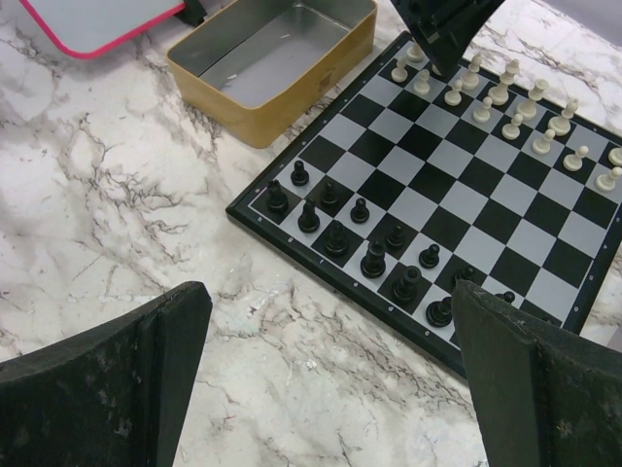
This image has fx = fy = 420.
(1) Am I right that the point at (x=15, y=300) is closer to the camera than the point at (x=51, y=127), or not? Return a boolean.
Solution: true
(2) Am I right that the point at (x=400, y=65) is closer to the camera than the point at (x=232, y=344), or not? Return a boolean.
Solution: false
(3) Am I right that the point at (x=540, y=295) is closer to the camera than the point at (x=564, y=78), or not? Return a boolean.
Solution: true
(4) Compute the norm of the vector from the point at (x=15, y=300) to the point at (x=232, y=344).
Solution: ~7.0 inches
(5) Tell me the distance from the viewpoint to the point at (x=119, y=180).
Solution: ~15.5 inches
